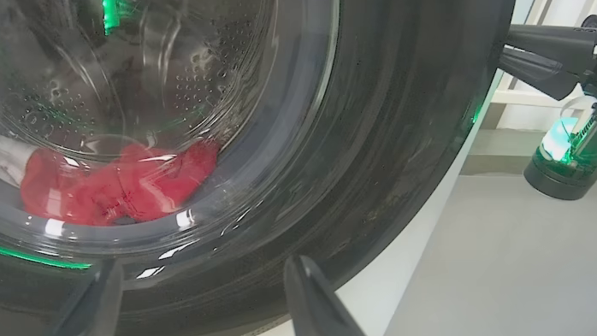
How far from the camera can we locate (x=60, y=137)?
12.06 inches

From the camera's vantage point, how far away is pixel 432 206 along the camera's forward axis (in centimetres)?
37.1

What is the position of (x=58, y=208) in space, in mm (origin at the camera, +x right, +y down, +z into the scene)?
(-182, 30, 292)

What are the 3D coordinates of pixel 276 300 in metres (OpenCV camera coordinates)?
(-0.015, 0.100, 0.312)

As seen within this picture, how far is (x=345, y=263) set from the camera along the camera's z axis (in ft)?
1.019

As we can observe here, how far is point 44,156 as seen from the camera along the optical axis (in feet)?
1.009

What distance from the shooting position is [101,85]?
300 millimetres

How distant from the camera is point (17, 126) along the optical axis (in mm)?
293

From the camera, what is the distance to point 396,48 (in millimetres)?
260

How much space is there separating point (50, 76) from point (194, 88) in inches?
4.28

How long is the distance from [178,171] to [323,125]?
0.398 feet

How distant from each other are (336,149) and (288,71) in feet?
0.205

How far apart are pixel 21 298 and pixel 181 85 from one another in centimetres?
19.7

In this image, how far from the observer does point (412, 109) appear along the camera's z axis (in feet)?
0.901

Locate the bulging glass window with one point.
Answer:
(203,86)
